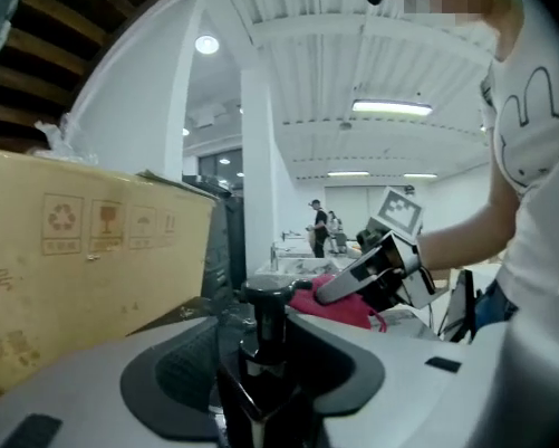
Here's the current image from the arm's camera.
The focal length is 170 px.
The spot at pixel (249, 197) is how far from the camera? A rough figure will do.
Around 1.35 metres.

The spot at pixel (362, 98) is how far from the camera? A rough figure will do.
Around 2.20 metres.

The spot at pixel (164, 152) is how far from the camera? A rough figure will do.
Around 0.52 metres.

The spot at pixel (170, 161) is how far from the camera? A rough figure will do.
Around 0.54 metres.

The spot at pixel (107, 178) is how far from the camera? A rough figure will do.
Around 0.15 metres.

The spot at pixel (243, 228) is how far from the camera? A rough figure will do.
Around 1.52 metres.

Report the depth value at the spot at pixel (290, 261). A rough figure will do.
Around 1.17 metres.

